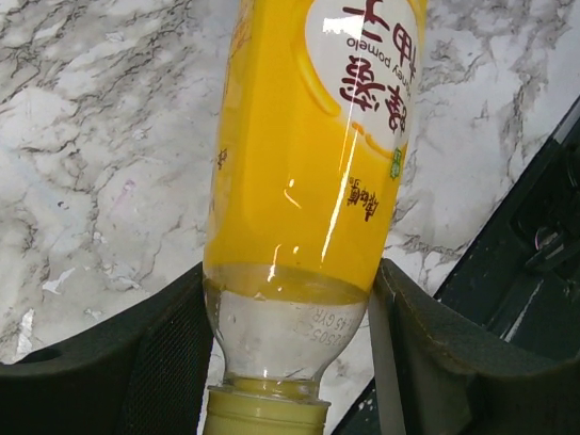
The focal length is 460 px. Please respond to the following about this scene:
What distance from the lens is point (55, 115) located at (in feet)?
0.91

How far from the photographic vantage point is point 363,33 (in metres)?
0.11

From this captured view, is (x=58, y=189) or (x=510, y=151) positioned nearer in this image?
(x=58, y=189)

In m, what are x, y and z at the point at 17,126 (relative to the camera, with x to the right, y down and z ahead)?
(-0.155, -0.052, 0.270)

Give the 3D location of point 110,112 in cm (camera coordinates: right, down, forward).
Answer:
(-11.0, -6.5, 28.8)

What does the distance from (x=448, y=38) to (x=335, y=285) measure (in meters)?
0.36

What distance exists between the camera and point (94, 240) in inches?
10.55

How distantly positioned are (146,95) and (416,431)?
275 mm

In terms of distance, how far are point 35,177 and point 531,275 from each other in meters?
0.36

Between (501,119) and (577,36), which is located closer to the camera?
(501,119)

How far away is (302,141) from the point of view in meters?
0.11

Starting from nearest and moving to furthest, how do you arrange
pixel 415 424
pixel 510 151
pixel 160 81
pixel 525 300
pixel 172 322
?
pixel 415 424 < pixel 172 322 < pixel 160 81 < pixel 525 300 < pixel 510 151

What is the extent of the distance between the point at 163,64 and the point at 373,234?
24.1 centimetres

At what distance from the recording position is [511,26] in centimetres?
42.9

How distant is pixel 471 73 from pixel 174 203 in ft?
0.93

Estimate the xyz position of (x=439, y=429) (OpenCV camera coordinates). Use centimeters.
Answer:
(2.0, 2.8, 6.1)

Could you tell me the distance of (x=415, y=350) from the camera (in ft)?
0.26

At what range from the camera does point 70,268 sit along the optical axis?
0.856ft

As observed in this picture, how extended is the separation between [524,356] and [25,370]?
72 mm

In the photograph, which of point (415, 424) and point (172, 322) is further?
point (172, 322)

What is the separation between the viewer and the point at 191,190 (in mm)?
293

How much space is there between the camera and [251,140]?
110 mm

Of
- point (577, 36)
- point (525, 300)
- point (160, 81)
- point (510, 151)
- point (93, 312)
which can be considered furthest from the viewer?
point (577, 36)
